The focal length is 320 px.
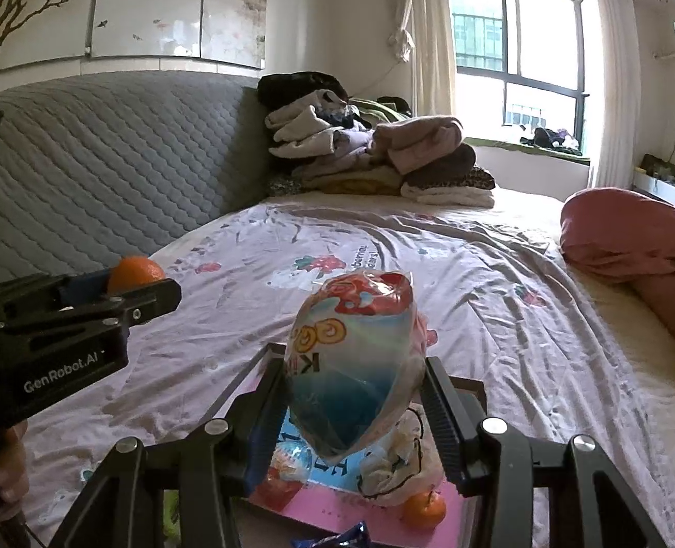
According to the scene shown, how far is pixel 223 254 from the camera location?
2.475ft

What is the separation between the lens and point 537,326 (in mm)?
465

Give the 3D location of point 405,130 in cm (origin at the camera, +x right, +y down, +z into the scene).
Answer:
(26.3, -56.9, 114.2)

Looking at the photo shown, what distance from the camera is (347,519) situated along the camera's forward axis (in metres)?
0.23

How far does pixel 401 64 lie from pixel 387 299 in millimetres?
2836

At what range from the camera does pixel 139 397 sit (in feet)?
1.18

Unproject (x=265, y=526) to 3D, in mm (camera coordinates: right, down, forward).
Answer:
(-72, 235, 223)

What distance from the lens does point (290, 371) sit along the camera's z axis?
96 mm

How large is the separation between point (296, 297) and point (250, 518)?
405mm

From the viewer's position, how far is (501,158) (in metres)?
2.37

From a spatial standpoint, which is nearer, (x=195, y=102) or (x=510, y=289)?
(x=510, y=289)

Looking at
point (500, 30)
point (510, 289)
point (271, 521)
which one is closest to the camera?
point (271, 521)

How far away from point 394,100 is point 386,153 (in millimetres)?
1498

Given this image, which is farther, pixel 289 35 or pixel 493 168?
pixel 493 168

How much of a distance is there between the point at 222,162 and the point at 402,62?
201.0 centimetres

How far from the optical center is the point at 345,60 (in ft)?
7.76

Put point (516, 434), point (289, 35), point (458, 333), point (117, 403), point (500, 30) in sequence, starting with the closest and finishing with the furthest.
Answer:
point (516, 434) → point (117, 403) → point (458, 333) → point (289, 35) → point (500, 30)

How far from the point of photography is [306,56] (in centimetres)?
206.5

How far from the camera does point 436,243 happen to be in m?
0.77

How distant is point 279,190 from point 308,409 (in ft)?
4.42

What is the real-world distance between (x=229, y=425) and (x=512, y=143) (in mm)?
2960

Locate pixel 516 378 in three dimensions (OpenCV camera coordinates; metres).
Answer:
(0.250, 0.147, 0.379)
